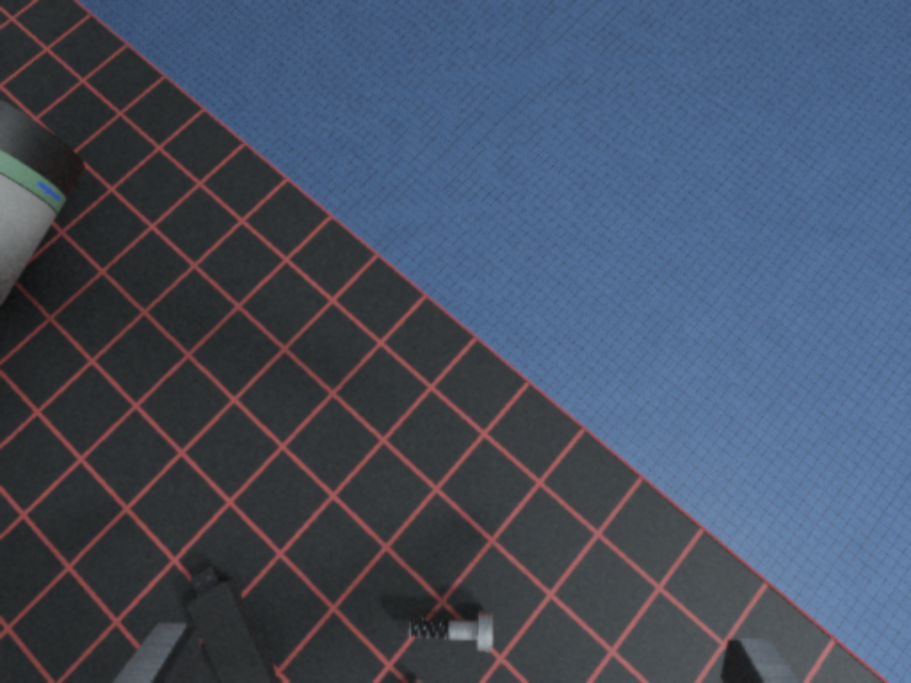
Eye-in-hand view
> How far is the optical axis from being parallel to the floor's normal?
Approx. 15°
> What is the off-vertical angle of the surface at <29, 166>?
Approx. 15°
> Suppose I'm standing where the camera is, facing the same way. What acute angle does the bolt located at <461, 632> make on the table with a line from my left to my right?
Approx. 2°
